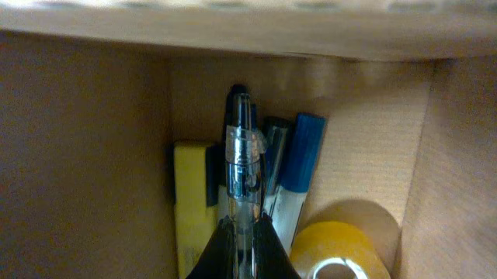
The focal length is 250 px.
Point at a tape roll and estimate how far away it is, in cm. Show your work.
Position in the image: (330, 243)
Opposite edges: (292, 250), (374, 250)
Size in the image = 374 − 292 = 82 px
Actual size ≈ 4.6 cm
Depth = focal length × actual size / size in the image = 250 × 4.6 / 82 = 14.0 cm
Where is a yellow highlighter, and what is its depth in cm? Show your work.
Position in the image: (197, 163)
Opposite edges: (175, 210), (216, 210)
Size in the image = 216 − 175 = 41 px
Actual size ≈ 2.2 cm
Depth = focal length × actual size / size in the image = 250 × 2.2 / 41 = 13.4 cm
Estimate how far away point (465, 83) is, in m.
0.115
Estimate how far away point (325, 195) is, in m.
0.142
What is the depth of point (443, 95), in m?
0.122
